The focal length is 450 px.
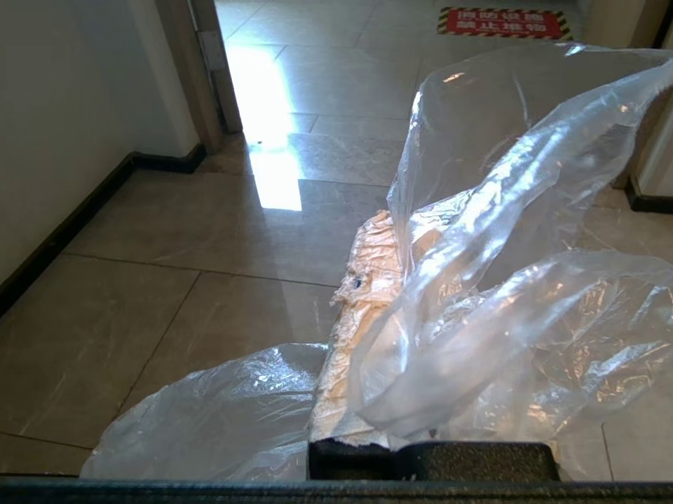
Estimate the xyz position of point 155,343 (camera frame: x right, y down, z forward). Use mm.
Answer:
(-351, 178, 905)

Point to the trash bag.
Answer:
(498, 265)

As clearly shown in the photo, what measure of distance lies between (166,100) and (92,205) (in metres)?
0.329

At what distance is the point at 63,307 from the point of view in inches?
38.96

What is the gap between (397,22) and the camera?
2.180 meters

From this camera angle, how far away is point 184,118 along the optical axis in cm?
126.6

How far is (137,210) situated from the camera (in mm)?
1218

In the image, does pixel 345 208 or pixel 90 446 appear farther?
pixel 345 208

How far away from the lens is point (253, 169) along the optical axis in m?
1.319

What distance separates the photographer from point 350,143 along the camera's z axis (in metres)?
1.393

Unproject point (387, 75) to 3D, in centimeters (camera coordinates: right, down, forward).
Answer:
(19.5, -67.9, 174.6)

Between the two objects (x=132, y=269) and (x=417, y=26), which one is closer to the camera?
(x=132, y=269)

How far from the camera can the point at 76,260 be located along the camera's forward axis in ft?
3.586

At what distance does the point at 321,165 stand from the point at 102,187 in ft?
1.912

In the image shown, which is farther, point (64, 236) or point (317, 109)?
point (317, 109)

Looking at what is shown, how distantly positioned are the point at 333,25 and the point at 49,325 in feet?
6.005

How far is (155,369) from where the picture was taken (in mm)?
862

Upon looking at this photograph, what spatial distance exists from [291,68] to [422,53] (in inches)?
21.81
